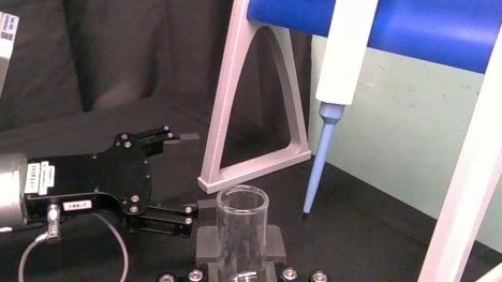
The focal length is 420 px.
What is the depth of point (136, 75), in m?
0.828
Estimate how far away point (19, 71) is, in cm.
70.6
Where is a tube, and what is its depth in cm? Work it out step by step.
Pixel: (241, 204)
Endpoints: (220, 254), (265, 254)
Span in pixels = 265 - 220 = 45 px
True span ≈ 1.6 cm
Depth = focal length · true span / span in pixels = 420 · 1.6 / 45 = 14.9 cm
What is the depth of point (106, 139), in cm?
68.3
